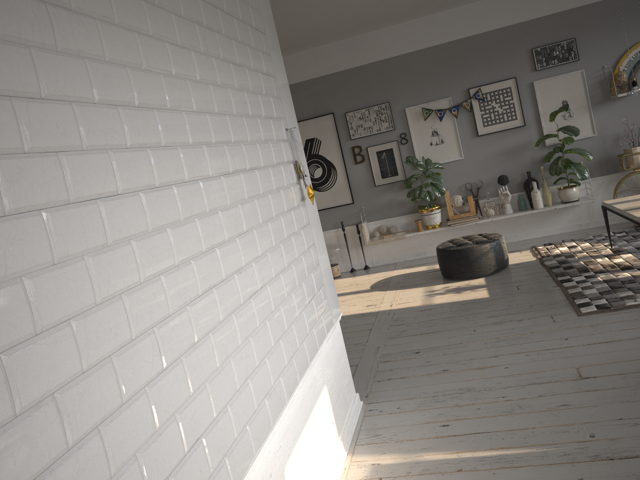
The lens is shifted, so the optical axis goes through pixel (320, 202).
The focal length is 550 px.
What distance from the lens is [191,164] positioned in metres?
1.85

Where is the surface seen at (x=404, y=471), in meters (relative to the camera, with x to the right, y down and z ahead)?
(0.40, 1.28, 2.63)

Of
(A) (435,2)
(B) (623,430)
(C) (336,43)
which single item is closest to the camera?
(B) (623,430)

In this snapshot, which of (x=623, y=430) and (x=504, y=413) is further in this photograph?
(x=504, y=413)

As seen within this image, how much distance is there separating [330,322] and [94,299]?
2.00m

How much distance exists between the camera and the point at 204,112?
6.77 ft

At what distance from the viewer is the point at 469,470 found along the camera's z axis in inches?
99.4

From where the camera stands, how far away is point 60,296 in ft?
3.78

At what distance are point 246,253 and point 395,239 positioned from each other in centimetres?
504

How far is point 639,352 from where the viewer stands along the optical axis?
10.8ft

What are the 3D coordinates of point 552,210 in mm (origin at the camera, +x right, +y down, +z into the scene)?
(2886, 100, 6855)

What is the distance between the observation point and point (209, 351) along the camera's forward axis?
5.62 feet

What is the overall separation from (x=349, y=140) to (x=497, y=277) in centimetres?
274

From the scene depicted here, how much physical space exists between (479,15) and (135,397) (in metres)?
6.55

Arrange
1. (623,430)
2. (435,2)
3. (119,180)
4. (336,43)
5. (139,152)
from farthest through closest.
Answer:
(336,43)
(435,2)
(623,430)
(139,152)
(119,180)

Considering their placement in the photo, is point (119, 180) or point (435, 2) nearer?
point (119, 180)

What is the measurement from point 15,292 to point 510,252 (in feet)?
20.1

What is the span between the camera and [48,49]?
1.29 metres

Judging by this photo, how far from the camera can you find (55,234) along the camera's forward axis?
1.18m

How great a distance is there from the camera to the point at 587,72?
21.6 feet

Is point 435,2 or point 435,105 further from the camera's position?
point 435,105

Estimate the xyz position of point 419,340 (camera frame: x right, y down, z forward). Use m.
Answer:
(0.78, 1.08, 4.30)

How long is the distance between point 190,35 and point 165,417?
1.34m
